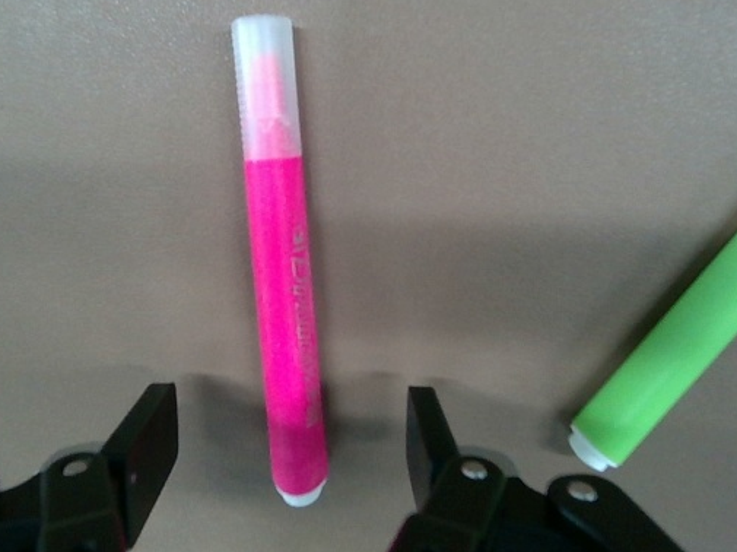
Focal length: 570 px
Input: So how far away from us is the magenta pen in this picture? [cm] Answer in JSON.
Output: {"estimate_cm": 13.9}
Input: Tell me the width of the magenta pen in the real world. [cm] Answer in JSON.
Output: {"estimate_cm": 1.5}
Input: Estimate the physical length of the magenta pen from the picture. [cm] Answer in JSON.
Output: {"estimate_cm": 13.1}
